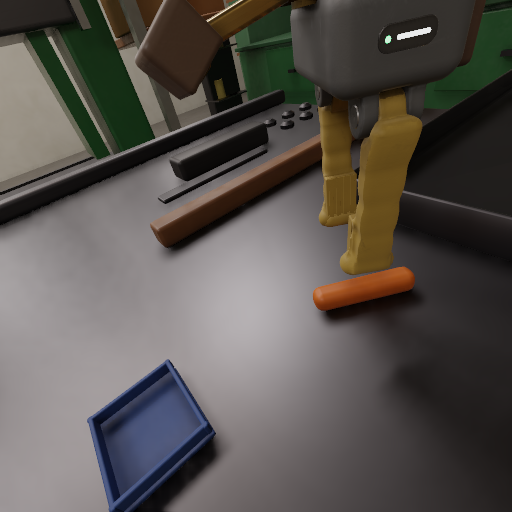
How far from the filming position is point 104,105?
196.9cm

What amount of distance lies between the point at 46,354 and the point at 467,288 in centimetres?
35.9

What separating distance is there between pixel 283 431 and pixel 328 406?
1.22 inches

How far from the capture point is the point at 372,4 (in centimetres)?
8.6

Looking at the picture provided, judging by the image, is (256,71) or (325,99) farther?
(256,71)

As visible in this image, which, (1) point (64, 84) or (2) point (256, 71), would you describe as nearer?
(1) point (64, 84)

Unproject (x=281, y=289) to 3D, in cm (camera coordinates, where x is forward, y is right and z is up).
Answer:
(25.4, 2.3, -3.0)

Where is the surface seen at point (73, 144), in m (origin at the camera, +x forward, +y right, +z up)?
(4.720, -3.074, 1.878)

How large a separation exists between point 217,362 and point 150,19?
2.616 meters

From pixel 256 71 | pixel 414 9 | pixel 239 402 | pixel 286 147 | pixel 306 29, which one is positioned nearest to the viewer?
pixel 414 9

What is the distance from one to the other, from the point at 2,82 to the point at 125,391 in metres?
5.721

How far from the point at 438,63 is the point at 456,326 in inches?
6.59

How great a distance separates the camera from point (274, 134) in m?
0.605

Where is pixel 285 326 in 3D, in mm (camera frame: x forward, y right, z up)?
(222, 23, -56)

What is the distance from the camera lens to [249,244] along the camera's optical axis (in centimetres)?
31.7

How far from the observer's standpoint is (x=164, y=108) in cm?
213.8

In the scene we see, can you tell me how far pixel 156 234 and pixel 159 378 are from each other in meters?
0.185

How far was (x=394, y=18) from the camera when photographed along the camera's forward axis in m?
0.089

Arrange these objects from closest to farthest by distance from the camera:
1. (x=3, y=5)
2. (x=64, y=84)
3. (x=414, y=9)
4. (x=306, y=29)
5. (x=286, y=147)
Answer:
(x=414, y=9) → (x=306, y=29) → (x=286, y=147) → (x=3, y=5) → (x=64, y=84)

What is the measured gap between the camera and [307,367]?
0.193 m

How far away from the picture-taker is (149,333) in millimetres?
246

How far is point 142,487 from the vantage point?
5.84 inches

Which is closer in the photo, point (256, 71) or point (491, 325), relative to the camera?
point (491, 325)
